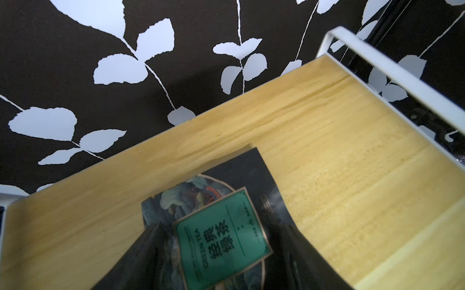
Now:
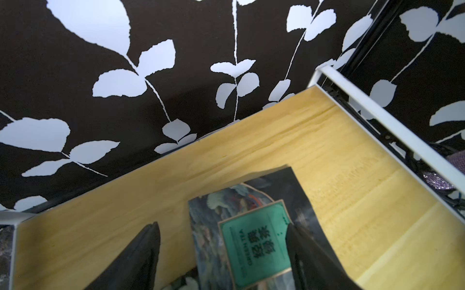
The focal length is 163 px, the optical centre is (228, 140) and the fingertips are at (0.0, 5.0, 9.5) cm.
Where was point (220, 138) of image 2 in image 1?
[214, 116]
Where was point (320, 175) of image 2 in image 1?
[328, 154]
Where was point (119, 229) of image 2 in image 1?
[102, 212]
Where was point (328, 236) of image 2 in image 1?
[334, 224]
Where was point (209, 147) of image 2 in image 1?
[202, 125]
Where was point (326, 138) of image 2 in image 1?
[337, 113]
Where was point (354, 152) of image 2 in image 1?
[370, 128]
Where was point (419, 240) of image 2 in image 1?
[453, 230]
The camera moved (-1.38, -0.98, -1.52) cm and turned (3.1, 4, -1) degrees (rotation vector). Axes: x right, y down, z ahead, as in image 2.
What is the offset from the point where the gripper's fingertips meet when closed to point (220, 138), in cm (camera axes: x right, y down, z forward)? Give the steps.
In image 1: (214, 116)
Lens distortion: small
Corrected for the turn = (214, 116) rotated by (-3.1, -4, 1) degrees = (203, 124)
Disparity in x = 203 - 220 = -17 px
Pixels from centre = 203 - 228 = -25 px
Depth = (focal length * move right - pixels from centre * move ahead) / disparity = (163 * (-1.38) - (-25) * (-1.52)) / (-17) = (-224.94 - 38) / (-17) = -262.94 / (-17) = 15.5 cm
Right of the camera = (x - centre x) * depth / focal length = (220 - 228) * 15.5 / 163 = -0.8 cm
Down from the camera = (y - centre y) * depth / focal length = (138 - 140) * 15.5 / 163 = -0.2 cm
Offset = (right, down, depth) - fingertips = (-0.8, -0.2, 15.5) - (0.0, 5.0, 9.5) = (-0.8, -5.2, 6.0) cm
Between the fingers? no
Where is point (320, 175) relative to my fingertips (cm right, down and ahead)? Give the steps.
In image 1: (328, 154)
Lens distortion: small, but non-square pixels can throw off triangulation
Estimated depth: about 13.5 cm
Right of the camera: about 7.7 cm
Down from the camera: about 2.7 cm
Offset = (right, down, depth) - fingertips = (7.7, 2.7, 13.5) - (0.0, 5.0, 9.5) = (7.7, -2.3, 4.0) cm
Between the fingers? no
